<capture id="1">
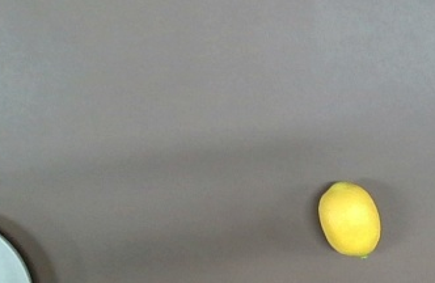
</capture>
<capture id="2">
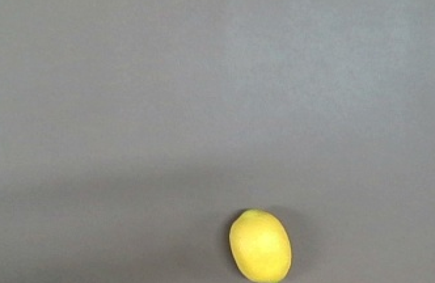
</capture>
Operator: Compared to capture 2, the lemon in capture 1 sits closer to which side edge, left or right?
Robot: Right.
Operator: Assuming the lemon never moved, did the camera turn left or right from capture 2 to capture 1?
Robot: Left.
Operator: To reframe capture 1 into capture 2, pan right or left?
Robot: Right.
